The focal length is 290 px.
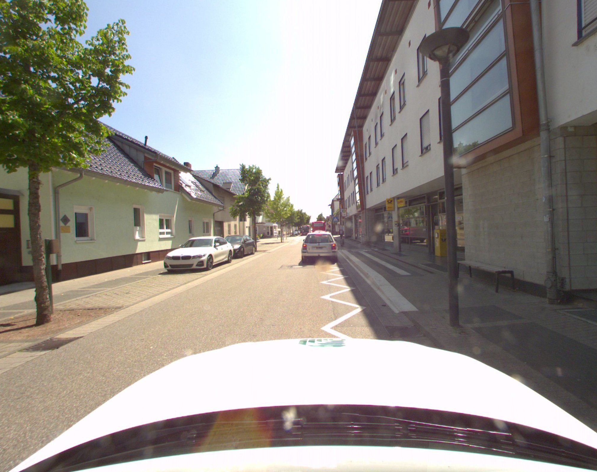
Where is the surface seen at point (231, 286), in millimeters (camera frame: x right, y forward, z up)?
(-1916, 8544, -1433)

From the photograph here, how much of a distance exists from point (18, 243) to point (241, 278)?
25.9 ft

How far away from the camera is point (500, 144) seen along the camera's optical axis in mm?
5514

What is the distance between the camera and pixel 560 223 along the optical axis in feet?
15.5

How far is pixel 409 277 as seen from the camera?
7775 millimetres

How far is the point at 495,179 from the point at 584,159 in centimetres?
187

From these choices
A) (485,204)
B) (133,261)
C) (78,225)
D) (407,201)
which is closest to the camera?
(485,204)

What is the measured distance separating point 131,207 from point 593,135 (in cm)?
1720

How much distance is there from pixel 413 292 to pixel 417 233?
10442 millimetres

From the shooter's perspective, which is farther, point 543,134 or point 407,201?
point 407,201

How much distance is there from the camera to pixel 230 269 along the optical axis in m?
13.2

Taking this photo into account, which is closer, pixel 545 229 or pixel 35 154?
pixel 545 229

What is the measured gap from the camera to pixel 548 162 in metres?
4.84

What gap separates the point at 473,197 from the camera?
24.4 feet

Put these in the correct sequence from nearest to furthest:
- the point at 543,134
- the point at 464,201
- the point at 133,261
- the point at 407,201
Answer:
the point at 543,134 → the point at 464,201 → the point at 133,261 → the point at 407,201

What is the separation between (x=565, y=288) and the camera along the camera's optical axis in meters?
4.72

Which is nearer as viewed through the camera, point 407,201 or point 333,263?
point 333,263

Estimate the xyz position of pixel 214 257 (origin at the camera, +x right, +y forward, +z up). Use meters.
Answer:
(-3.73, 13.30, -0.93)

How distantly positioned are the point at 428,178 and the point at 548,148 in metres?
5.77

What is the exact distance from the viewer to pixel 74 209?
11.9 m

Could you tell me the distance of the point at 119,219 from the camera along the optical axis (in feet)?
47.2

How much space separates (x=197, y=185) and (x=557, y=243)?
2704 cm

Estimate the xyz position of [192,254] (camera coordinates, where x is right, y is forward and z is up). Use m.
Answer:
(-4.32, 12.23, -0.73)
